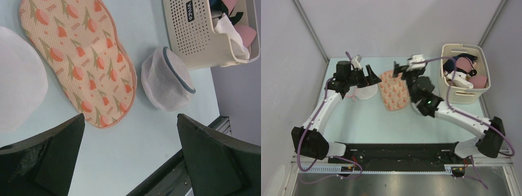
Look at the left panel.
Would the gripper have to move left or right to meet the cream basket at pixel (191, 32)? Right.
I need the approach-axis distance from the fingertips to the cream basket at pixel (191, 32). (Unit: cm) 38.2 cm.
